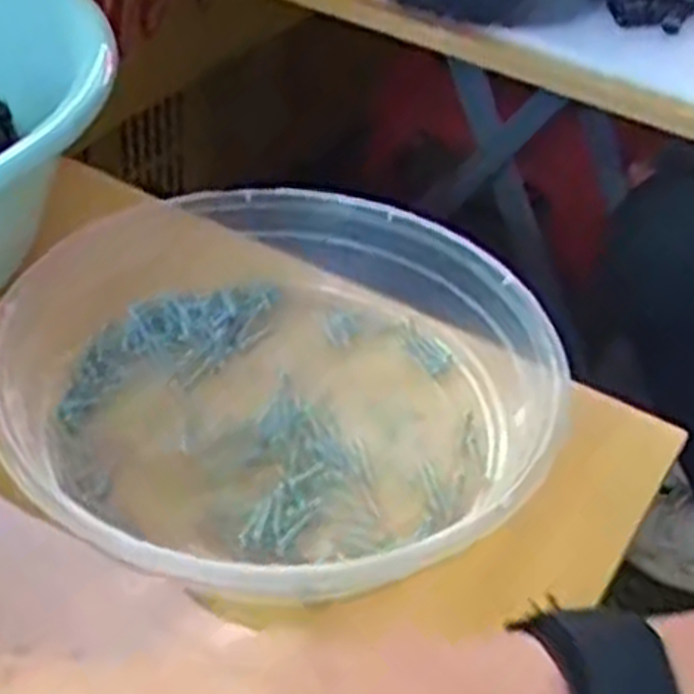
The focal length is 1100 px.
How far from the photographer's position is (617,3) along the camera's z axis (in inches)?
31.90

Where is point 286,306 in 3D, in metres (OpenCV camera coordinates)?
(-0.026, -0.017, 0.467)

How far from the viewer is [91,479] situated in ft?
1.28

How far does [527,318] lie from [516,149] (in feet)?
1.98

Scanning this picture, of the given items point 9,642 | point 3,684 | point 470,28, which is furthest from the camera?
point 470,28

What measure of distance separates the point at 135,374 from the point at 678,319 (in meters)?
0.68

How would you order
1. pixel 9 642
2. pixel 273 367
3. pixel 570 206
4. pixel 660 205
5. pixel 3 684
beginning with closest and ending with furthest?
1. pixel 3 684
2. pixel 9 642
3. pixel 273 367
4. pixel 660 205
5. pixel 570 206

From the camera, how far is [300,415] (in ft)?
1.37

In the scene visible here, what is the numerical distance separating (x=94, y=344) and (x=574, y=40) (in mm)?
540

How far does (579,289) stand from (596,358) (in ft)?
0.24

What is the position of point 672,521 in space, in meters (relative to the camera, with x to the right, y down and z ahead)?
(0.303, 0.162, 1.022)

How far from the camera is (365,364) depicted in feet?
1.48

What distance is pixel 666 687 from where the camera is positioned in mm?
254

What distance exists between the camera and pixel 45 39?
494mm

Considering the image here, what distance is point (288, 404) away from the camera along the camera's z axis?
1.383 feet

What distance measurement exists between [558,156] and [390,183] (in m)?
0.35

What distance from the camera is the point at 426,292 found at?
46.4 centimetres

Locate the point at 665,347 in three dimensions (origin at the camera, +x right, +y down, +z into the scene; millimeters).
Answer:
(297, 1, 1020)

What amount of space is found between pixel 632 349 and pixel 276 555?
0.75 metres

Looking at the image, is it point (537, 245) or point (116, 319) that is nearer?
point (116, 319)

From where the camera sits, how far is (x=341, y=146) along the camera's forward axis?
1290 millimetres

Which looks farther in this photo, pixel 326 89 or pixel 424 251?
pixel 326 89

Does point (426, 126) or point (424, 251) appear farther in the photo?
point (426, 126)
